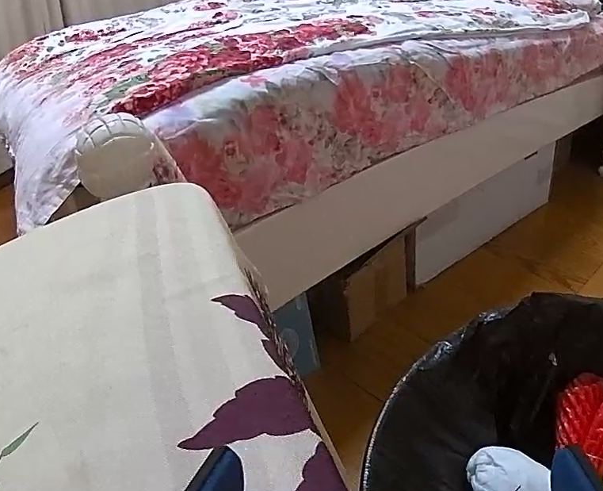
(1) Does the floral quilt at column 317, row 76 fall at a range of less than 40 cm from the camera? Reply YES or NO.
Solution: NO
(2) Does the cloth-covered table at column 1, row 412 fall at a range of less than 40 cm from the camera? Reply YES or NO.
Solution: YES
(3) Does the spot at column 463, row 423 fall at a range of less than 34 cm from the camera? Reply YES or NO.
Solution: YES
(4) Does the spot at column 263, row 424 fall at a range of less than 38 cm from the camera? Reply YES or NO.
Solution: YES
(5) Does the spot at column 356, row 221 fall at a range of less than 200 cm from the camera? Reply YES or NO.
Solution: YES
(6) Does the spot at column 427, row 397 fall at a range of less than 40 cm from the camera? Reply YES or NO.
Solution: YES
